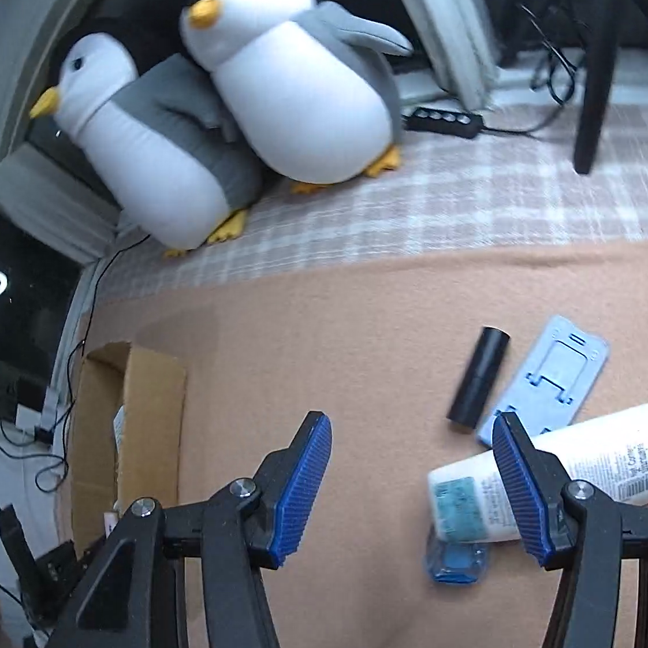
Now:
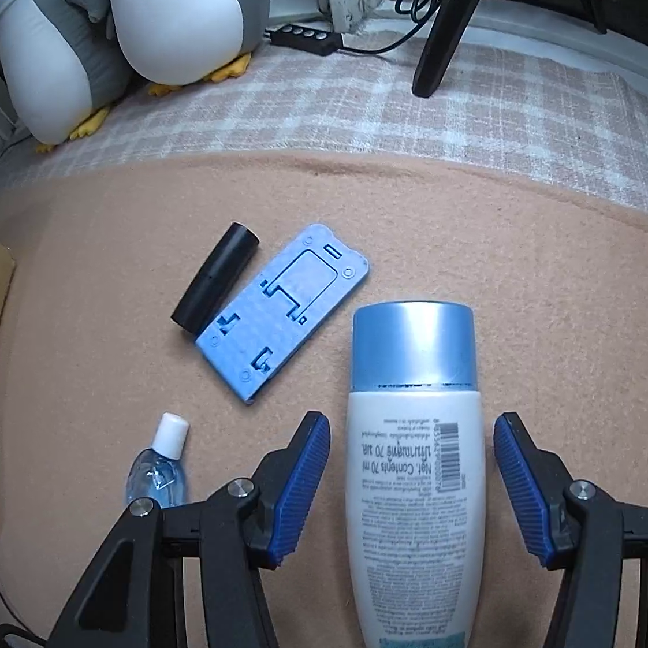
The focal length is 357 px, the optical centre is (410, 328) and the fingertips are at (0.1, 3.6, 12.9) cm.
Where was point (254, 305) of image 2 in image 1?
[525, 395]
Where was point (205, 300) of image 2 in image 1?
[478, 397]
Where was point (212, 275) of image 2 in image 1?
[480, 375]
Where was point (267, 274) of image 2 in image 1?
[528, 367]
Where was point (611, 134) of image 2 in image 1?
out of view
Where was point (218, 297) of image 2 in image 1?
[487, 392]
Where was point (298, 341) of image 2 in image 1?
[569, 418]
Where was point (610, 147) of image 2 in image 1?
out of view
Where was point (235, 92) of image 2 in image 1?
[404, 186]
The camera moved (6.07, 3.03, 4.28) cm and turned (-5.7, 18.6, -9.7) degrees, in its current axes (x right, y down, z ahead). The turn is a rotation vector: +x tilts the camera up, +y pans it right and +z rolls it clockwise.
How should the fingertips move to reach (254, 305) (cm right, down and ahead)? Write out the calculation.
Match in image 1: (525, 395)
Lens distortion: too large to triangulate
Depth ≈ 13.9 cm
Right of the camera ≈ -6.5 cm
Down from the camera ≈ -1.0 cm
Offset = (right, down, depth) - fingertips = (-6.5, -1.0, 13.9) - (0.1, 3.6, 12.9) = (-6.6, -4.6, 1.0) cm
Is that point where the fingertips would close? no
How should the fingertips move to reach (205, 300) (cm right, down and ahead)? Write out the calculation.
Match in image 1: (478, 397)
Lens distortion: too large to triangulate
Depth ≈ 13.5 cm
Right of the camera ≈ -8.8 cm
Down from the camera ≈ -1.2 cm
Offset = (right, down, depth) - fingertips = (-8.8, -1.2, 13.5) - (0.1, 3.6, 12.9) = (-8.9, -4.8, 0.6) cm
Is that point where the fingertips would close? no
